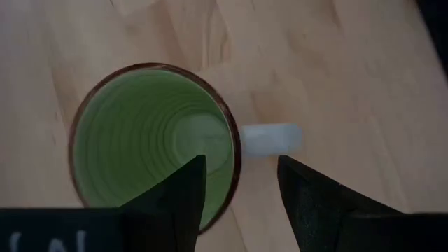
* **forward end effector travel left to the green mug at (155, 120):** 6.9 centimeters
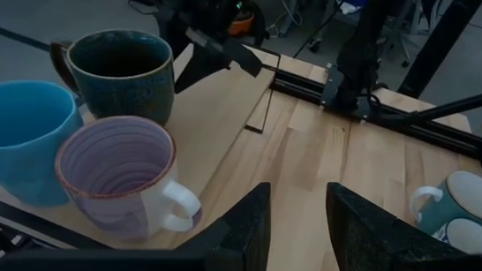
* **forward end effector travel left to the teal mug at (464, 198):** 29.3 centimeters
